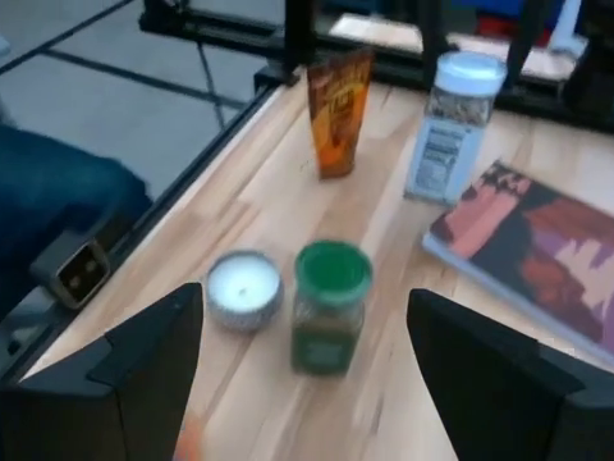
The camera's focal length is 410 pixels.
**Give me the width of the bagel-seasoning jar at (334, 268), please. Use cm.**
3.9 centimeters.

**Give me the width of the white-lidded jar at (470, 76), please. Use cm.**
4.0 centimeters.

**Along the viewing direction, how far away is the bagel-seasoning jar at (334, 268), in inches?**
9.2 inches.

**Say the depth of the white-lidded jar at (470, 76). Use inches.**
10.2 inches.

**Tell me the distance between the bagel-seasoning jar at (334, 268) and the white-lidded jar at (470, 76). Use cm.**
15.1 centimeters.

